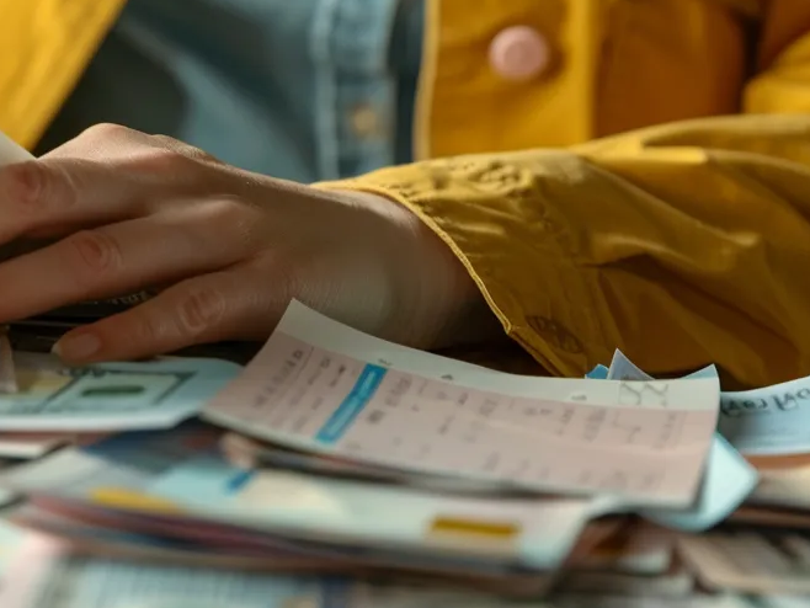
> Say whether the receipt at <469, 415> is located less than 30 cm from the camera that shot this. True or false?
False
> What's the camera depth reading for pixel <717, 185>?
Its depth is about 83.2 cm.
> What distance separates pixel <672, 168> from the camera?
It's roughly 82.9 cm from the lens.
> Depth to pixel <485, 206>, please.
76.5 cm or so.
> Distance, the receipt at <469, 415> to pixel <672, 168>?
My estimate is 24.2 cm.
